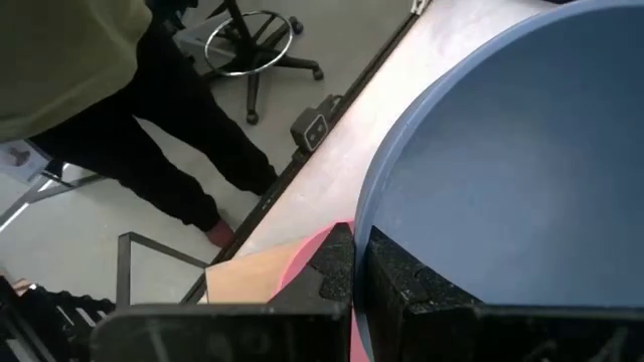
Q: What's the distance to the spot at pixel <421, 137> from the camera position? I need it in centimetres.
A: 11.4
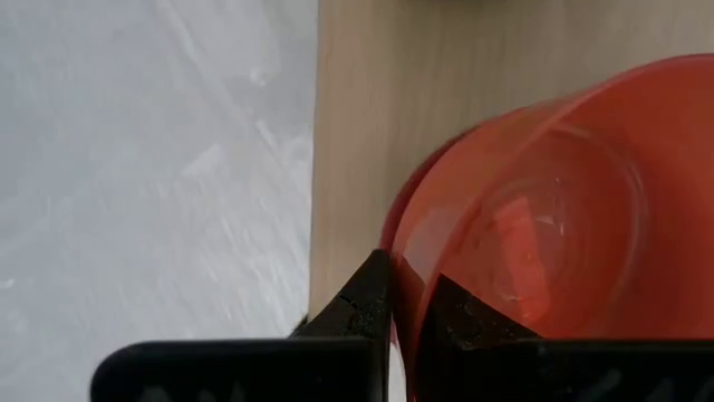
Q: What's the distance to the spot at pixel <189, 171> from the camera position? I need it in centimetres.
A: 26.8
